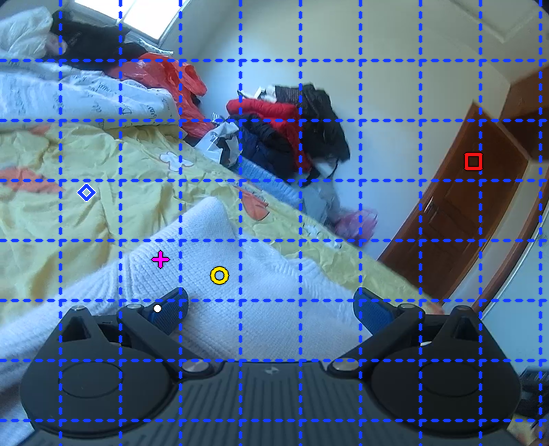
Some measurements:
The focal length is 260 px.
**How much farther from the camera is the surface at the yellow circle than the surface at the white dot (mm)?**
105 mm, approximately.

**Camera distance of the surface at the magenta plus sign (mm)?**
169 mm from the camera.

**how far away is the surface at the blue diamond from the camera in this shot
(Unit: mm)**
211 mm.

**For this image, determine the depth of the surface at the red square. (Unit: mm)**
It's roughly 1773 mm from the lens.

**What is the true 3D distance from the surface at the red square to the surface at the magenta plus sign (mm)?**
Straight line: 2628 mm.

